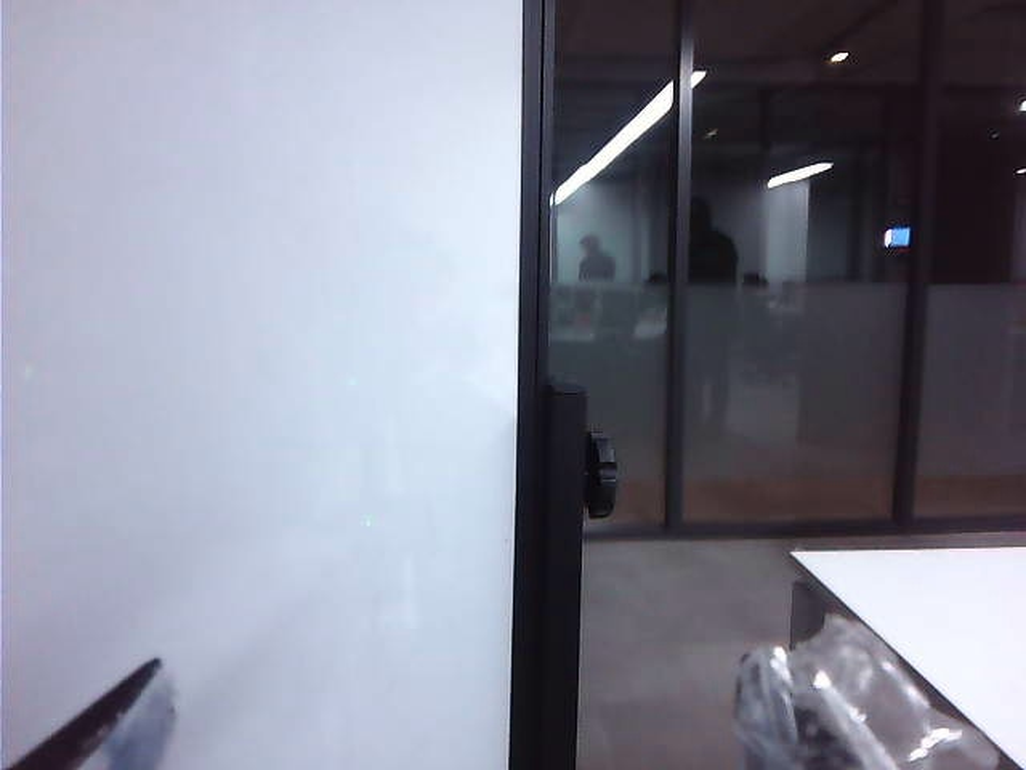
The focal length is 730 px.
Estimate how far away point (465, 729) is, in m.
0.431
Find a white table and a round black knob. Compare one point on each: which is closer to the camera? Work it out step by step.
White table: pixel (929, 618), depth ≈ 100.1 cm
Round black knob: pixel (598, 474), depth ≈ 41.5 cm
Depths: 41.5 < 100.1
Closer to the camera: round black knob
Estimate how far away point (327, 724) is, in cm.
41.7
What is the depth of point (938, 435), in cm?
267.0
